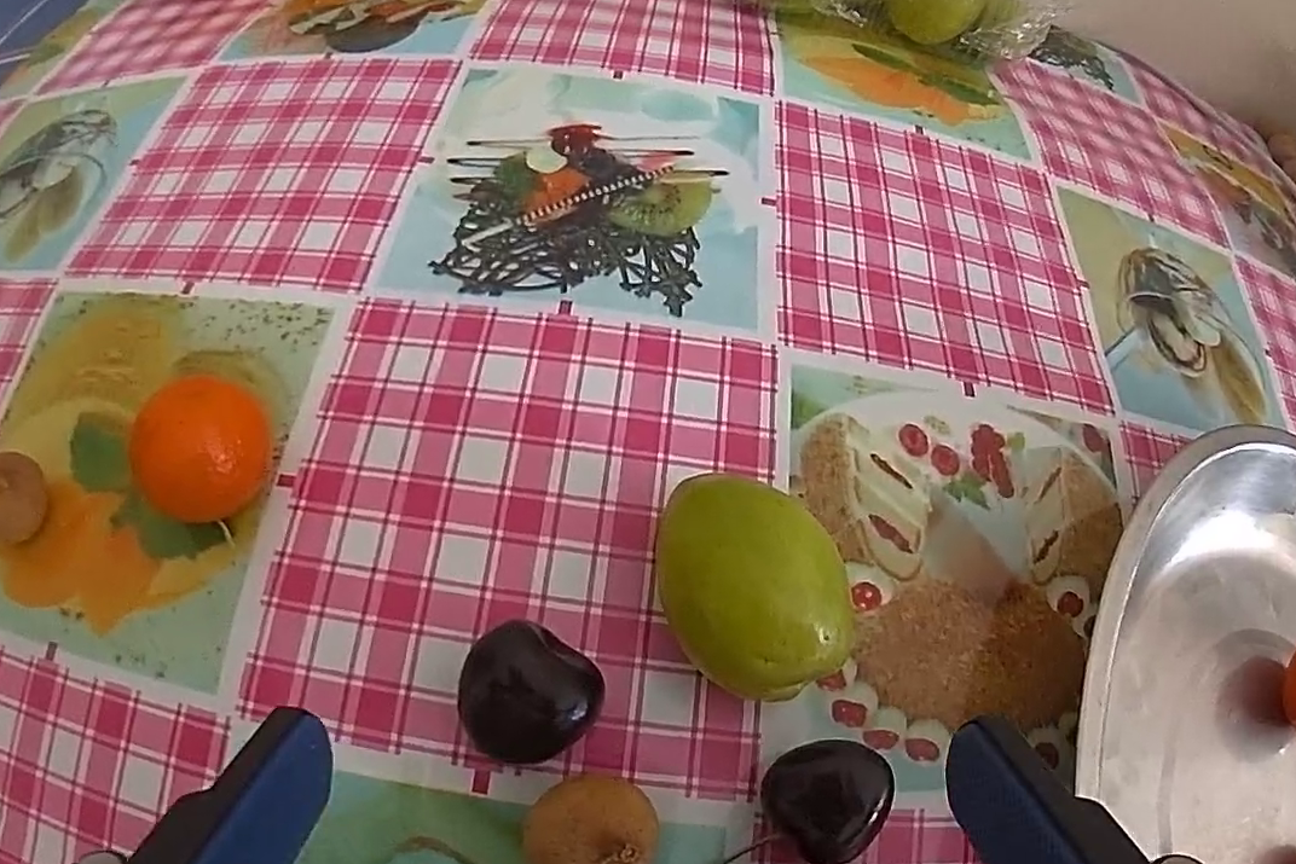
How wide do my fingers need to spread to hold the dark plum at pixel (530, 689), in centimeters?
2.7 centimeters or so.
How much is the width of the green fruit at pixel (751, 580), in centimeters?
Approximately 3.8 centimeters.
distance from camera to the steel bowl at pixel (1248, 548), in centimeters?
The steel bowl at pixel (1248, 548) sits about 19.1 centimeters away.
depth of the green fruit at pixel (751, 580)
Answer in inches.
Depth: 5.6 inches.
